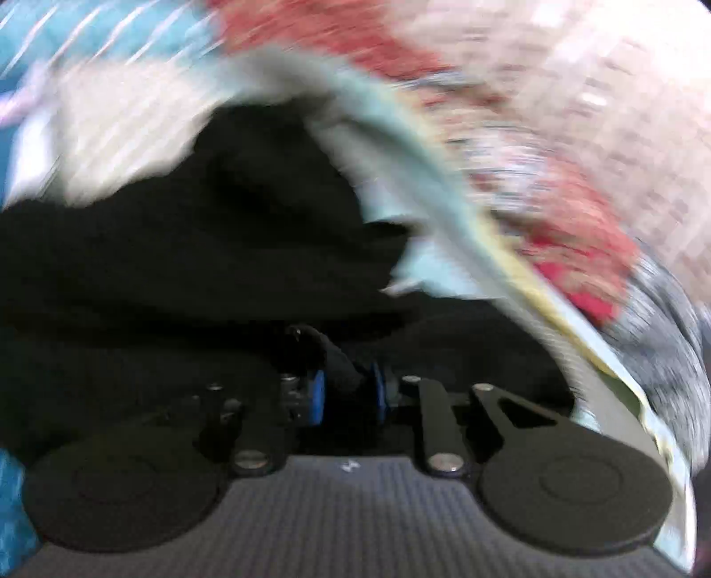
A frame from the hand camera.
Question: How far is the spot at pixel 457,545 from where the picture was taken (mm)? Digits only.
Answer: 34

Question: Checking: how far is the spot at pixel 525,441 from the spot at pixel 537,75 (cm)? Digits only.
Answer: 121

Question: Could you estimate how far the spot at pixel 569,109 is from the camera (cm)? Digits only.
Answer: 81

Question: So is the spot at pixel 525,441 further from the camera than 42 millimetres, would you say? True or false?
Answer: true

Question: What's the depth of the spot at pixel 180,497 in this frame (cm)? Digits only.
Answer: 4

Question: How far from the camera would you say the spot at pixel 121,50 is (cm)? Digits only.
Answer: 38

